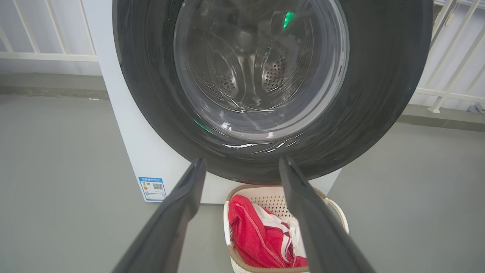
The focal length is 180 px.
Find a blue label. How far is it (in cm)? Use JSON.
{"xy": [153, 187], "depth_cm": 57.6}
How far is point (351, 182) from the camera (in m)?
0.83
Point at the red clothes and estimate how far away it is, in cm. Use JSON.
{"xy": [253, 235], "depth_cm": 46.2}
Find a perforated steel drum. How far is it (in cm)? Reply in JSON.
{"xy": [276, 70], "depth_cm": 41.8}
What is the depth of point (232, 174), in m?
0.45
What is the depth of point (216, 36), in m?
0.38
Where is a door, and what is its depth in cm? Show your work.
Location: (379, 76)
Endpoints: (130, 92), (413, 92)
Apparent span = 413 − 130 = 283 px
Physical span ≈ 49.7 cm
Depth = focal length × physical span / apparent span = 180 × 49.7 / 283 = 31.6 cm
